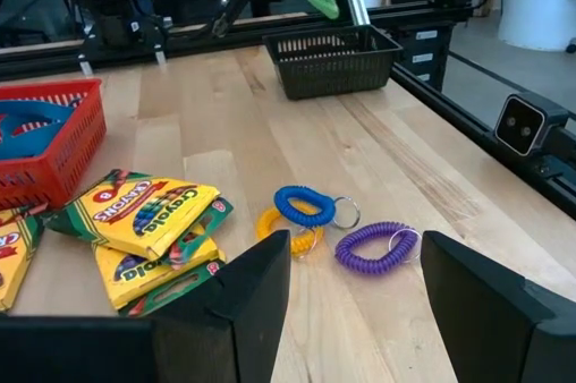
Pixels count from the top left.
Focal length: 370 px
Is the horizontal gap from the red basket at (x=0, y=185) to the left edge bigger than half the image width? no
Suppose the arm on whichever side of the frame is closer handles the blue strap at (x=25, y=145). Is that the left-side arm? yes
